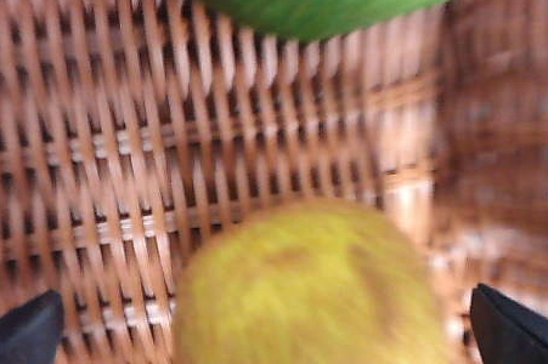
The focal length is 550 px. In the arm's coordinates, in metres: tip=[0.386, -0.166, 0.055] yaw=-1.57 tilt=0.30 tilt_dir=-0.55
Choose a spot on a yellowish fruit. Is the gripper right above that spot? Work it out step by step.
Yellowish fruit: at (316, 347)
Going straight down, the gripper lands at: (273, 302)
Error right in the image ≈ 0.002 m
Error up in the image ≈ 0.002 m
Image right, in the arm's axes = (cos(yaw), sin(yaw)) = (cos(-1.57), sin(-1.57)) = (0.001, -1.000)
Image up, in the arm's axes = (-sin(yaw), cos(yaw)) = (1.000, 0.001)
Move = error right × image right + error up × image up = 0.002 × (0.001, -1.000) + 0.002 × (1.000, 0.001) = (0.002, -0.002) m
Target = tip + move = (0.386, -0.166) + (0.002, -0.002) = (0.388, -0.168) m
Length of the move = √(0.002² + (-0.002)²) = 0.003 m
Lined up (within 0.02 m)? 0.003 < 0.02, so yes
